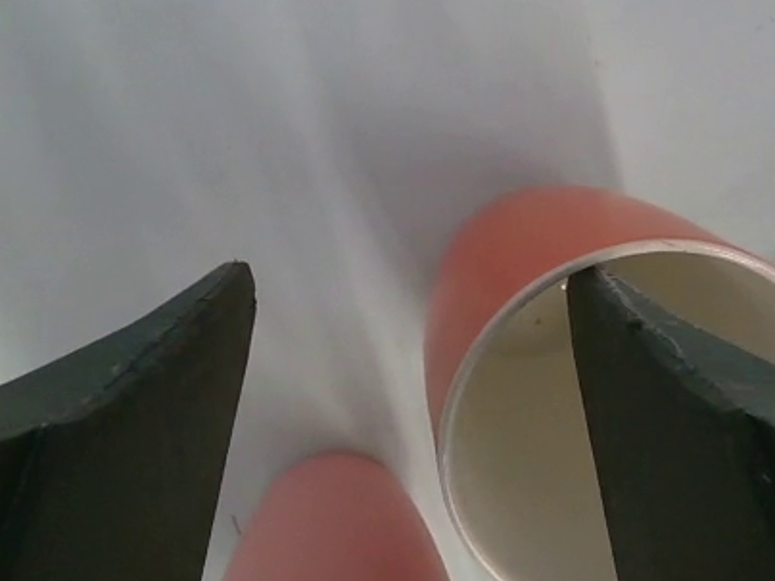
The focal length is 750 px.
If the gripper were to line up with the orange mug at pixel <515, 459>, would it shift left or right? Right
